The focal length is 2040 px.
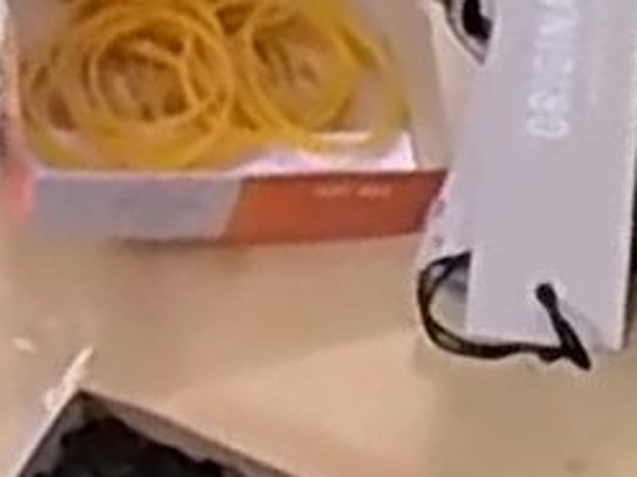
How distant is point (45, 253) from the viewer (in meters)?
0.481

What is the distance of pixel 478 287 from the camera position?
0.413 meters

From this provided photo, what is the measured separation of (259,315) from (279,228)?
0.022 meters

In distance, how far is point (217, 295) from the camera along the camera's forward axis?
484mm

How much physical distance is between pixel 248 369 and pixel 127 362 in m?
0.028

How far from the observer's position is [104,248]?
0.481 m

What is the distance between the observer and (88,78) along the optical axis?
1.609 ft

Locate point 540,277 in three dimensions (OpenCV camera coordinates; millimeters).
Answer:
(45, 8, 413)

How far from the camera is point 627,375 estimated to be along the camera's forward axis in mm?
471

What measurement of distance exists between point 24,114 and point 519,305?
0.135 meters

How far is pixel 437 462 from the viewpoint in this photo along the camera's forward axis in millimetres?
462

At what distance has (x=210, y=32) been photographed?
49.5 cm

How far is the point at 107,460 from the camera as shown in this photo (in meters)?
0.452

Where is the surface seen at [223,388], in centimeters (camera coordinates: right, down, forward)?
(-2.2, 3.5, 47.1)

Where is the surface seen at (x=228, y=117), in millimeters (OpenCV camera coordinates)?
(-22, -29, 485)
